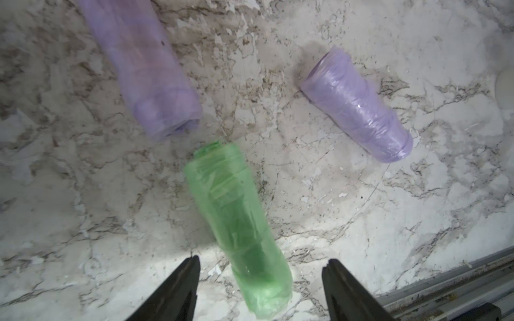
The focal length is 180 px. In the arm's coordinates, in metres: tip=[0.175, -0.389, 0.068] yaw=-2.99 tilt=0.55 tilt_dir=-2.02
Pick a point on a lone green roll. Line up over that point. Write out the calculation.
Lone green roll: at (234, 222)
Where the gripper would land: (249, 247)
Gap right in the picture ≈ -0.009 m
Gap up in the picture ≈ 0.016 m
Picture right, in the arm's axes = (cos(yaw), sin(yaw)) = (cos(-2.99), sin(-2.99)) = (-0.989, -0.151)
Picture up, in the arm's axes = (-sin(yaw), cos(yaw)) = (0.151, -0.989)
Move = gap right × picture right + gap up × picture up = -0.009 × (-0.989, -0.151) + 0.016 × (0.151, -0.989) = (0.011, -0.014) m
Goal = tip + move = (0.175, -0.389) + (0.011, -0.014) = (0.186, -0.403) m
Distance to move = √(0.011² + (-0.014)²) = 0.018 m
Already lined up (within 0.02 m)? 0.018 < 0.02, so yes
